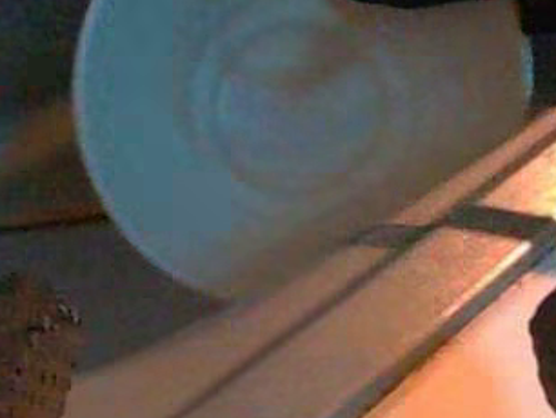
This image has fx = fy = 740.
the spot at pixel (366,253) depth estimate (mm) ... 173
lens-to-spot at pixel (113,191) distance (mm) ... 244
the spot at pixel (99,142) depth (from camera) (mm) ... 243
the spot at pixel (438,6) z distance from camera (mm) ... 258
depth at the spot at pixel (217,88) (mm) ... 277
the spot at pixel (217,88) distance from the spot at pixel (366,253) (mm) ... 125
the spot at pixel (135,169) depth from viewpoint (mm) ... 250
the spot at pixel (295,200) depth (from camera) (mm) ... 275
